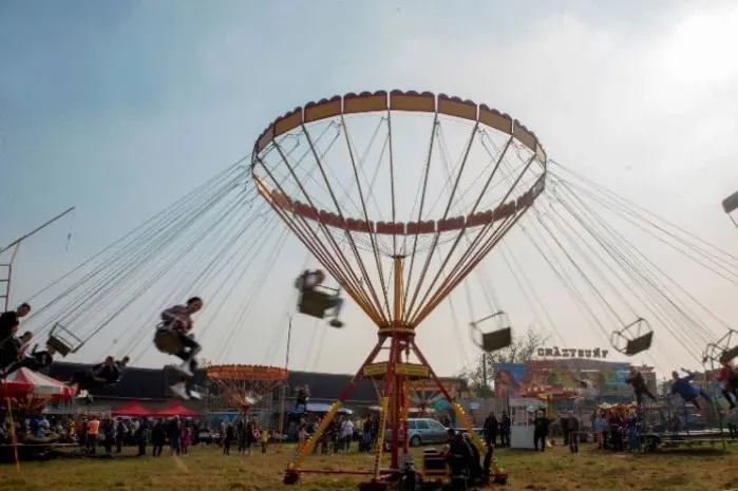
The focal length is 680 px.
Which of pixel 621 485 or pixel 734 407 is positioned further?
pixel 734 407

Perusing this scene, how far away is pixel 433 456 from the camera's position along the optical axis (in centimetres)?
1642

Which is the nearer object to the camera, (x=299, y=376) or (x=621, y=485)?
(x=621, y=485)

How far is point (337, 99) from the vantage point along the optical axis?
703 inches

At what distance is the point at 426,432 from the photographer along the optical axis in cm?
3819

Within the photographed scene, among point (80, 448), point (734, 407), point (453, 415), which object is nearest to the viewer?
point (734, 407)

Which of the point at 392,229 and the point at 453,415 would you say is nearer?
the point at 392,229

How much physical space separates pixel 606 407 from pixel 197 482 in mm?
29875

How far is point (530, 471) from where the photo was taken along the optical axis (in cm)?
2041

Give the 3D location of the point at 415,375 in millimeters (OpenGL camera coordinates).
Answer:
(1231, -3441, -17938)

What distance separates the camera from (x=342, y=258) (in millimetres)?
18141

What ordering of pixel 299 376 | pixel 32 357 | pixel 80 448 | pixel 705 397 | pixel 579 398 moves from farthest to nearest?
pixel 299 376
pixel 579 398
pixel 80 448
pixel 705 397
pixel 32 357

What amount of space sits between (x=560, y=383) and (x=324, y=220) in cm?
5025

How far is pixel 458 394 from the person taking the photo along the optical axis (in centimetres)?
6650

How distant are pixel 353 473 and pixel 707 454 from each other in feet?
48.5

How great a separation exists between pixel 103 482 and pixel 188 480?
7.22ft

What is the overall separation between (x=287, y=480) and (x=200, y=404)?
47.9 metres

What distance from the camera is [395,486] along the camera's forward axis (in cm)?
1650

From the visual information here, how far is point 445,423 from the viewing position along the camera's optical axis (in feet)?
159

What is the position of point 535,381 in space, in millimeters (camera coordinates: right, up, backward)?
(15835, -12928, -64250)

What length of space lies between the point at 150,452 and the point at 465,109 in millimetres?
24619

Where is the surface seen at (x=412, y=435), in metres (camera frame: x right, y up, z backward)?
(2.41, -10.56, -37.62)

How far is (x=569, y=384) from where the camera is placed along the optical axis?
215 feet
